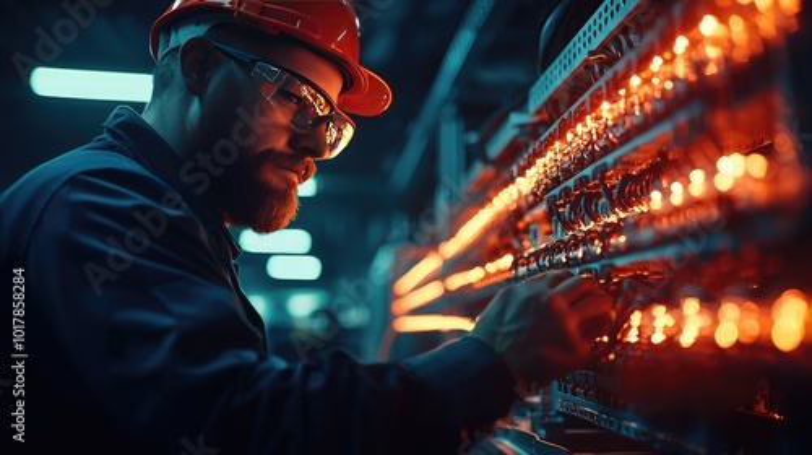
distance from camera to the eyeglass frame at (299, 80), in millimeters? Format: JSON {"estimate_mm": 891}
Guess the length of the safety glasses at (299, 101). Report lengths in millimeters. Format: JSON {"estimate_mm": 156}
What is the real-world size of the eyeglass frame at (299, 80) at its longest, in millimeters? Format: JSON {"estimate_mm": 158}
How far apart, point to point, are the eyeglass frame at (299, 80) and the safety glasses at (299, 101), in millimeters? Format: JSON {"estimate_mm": 20}
